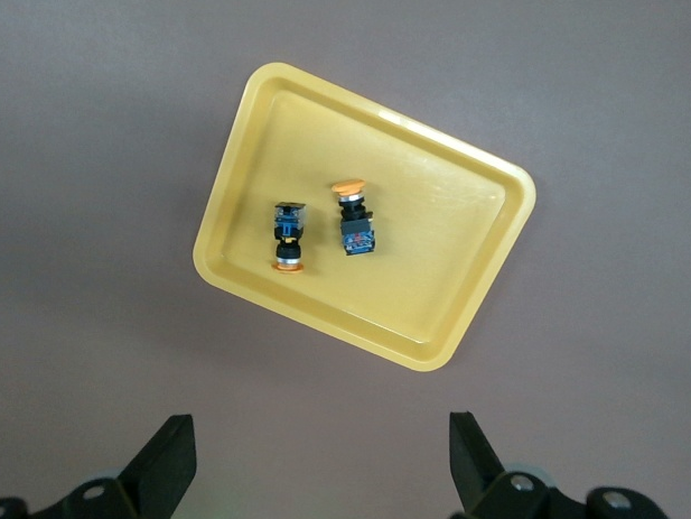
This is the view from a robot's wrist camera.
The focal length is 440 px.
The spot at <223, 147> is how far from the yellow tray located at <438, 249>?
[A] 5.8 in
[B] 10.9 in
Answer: B
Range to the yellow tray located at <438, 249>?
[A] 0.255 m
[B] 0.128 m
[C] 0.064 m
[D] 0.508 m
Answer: D
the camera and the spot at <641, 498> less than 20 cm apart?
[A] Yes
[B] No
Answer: A
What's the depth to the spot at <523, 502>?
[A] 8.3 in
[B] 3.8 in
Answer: B
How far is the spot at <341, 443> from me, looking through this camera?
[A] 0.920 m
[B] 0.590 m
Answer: B
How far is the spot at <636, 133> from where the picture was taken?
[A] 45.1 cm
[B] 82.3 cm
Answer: A
